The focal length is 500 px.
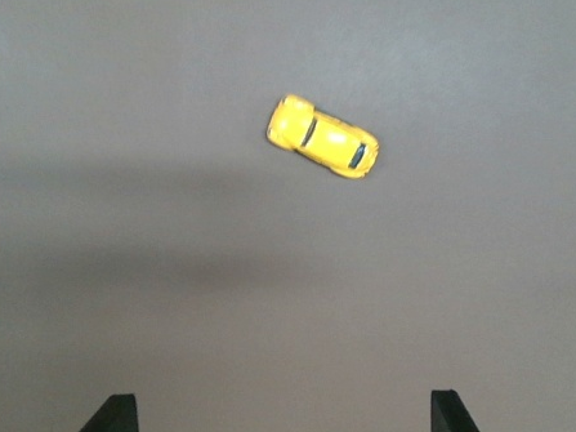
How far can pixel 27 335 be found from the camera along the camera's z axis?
528 mm

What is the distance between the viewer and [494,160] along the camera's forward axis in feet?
1.56

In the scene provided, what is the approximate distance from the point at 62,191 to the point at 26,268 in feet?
0.29

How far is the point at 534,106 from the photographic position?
0.47 m

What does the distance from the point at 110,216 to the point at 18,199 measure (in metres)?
0.09

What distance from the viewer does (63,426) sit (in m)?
0.55

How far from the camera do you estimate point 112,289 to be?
51.5 centimetres

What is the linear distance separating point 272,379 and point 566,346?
31.7 cm

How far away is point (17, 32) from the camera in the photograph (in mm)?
467

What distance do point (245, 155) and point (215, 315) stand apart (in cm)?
16.7

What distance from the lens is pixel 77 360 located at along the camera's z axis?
532 millimetres

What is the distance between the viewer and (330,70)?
0.47 m

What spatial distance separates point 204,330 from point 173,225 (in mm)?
115

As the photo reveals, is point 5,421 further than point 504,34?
Yes

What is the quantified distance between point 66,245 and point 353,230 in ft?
0.94

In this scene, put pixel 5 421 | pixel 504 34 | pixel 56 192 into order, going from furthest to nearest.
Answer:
pixel 5 421 → pixel 56 192 → pixel 504 34

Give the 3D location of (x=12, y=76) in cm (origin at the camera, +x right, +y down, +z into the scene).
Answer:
(-25.5, -12.9, 47.5)

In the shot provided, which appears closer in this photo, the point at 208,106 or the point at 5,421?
the point at 208,106

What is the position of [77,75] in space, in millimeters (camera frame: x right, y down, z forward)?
(-194, -130, 473)

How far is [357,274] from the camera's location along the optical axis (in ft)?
1.66

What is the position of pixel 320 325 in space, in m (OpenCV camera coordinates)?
(0.034, 0.114, 0.517)

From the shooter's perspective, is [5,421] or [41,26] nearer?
[41,26]

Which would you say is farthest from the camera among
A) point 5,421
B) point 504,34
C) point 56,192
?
point 5,421
